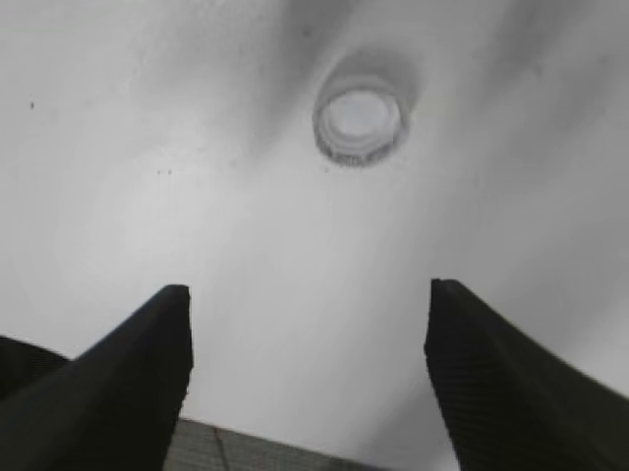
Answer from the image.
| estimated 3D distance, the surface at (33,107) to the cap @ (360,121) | 11.1 centimeters |
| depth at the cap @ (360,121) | 16.3 centimeters |
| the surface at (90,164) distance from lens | 17.7 centimeters |
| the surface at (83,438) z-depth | 6.6 centimeters |
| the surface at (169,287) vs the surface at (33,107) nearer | the surface at (169,287) |
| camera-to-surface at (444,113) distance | 16.1 centimeters |
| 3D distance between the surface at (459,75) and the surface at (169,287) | 10.8 centimeters |
